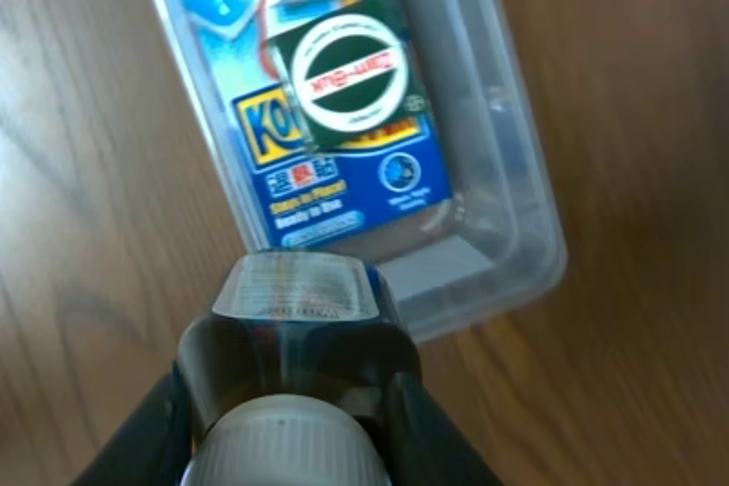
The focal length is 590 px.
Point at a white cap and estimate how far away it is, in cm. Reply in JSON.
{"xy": [285, 476], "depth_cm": 6.8}
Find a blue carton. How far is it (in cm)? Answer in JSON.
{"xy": [334, 194], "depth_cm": 32.1}
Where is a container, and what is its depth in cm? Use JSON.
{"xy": [466, 258], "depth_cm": 31.2}
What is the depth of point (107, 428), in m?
0.367
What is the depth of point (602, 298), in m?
0.373
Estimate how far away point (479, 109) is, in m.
0.288
